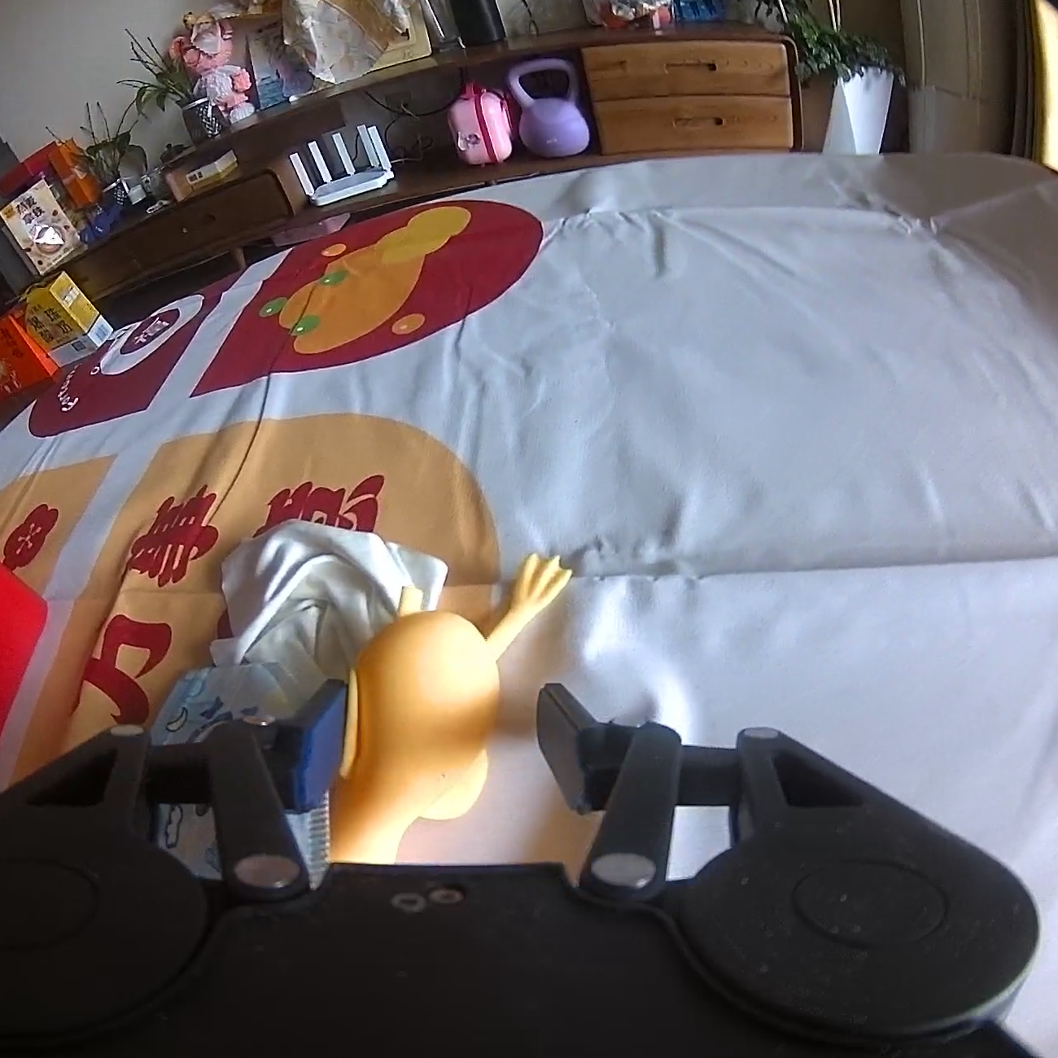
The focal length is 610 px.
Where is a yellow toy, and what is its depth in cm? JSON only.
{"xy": [421, 684], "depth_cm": 14.7}
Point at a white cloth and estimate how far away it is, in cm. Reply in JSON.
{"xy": [308, 592], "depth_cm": 19.9}
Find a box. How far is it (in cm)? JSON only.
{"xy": [33, 218], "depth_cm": 150.3}
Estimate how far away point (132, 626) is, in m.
0.236
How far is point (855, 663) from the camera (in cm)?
14.6
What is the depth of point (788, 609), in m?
0.161
